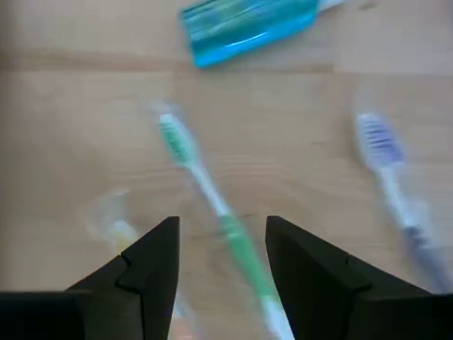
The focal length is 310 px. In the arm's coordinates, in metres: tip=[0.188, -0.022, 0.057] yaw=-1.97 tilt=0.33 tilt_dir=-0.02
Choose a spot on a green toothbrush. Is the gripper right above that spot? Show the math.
Green toothbrush: at (178, 140)
Where the gripper would land: (225, 199)
Gap right in the image ≈ -0.029 m
Gap up in the image ≈ 0.035 m
Image right, in the arm's axes = (cos(yaw), sin(yaw)) = (cos(-1.97), sin(-1.97)) = (-0.389, -0.921)
Image up, in the arm's axes = (-sin(yaw), cos(yaw)) = (0.921, -0.389)
Move = gap right × image right + gap up × image up = -0.029 × (-0.389, -0.921) + 0.035 × (0.921, -0.389) = (0.044, 0.013) m
Goal = tip + move = (0.188, -0.022) + (0.044, 0.013) = (0.232, -0.009) m
Distance to move = √(0.044² + 0.013²) = 0.046 m
Lined up (within 0.02 m)? 0.046 ≥ 0.02, so no
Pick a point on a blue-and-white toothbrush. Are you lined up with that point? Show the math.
Blue-and-white toothbrush: at (377, 142)
Where the gripper would land: (225, 199)
Gap right in the image ≈ 0.084 m
Gap up in the image ≈ 0.033 m
Image right, in the arm's axes = (cos(yaw), sin(yaw)) = (cos(-1.97), sin(-1.97)) = (-0.389, -0.921)
Image up, in the arm's axes = (-sin(yaw), cos(yaw)) = (0.921, -0.389)
Move = gap right × image right + gap up × image up = 0.084 × (-0.389, -0.921) + 0.033 × (0.921, -0.389) = (-0.002, -0.090) m
Goal = tip + move = (0.188, -0.022) + (-0.002, -0.090) = (0.186, -0.112) m
Distance to move = √((-0.002)² + (-0.090)²) = 0.090 m
Lined up (within 0.02 m)? 0.090 ≥ 0.02, so no
